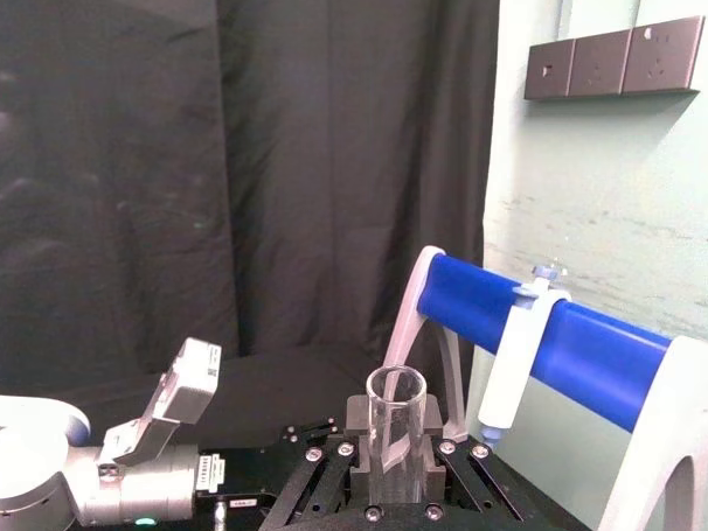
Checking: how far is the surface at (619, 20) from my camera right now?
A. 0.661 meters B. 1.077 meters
A. 0.661 meters
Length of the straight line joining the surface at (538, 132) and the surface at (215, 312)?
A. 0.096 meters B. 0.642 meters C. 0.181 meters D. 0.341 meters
B. 0.642 meters
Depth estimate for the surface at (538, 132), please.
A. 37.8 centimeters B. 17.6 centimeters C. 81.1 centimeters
C. 81.1 centimeters
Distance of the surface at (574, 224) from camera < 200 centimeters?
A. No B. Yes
B. Yes
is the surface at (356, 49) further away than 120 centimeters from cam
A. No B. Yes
A. No
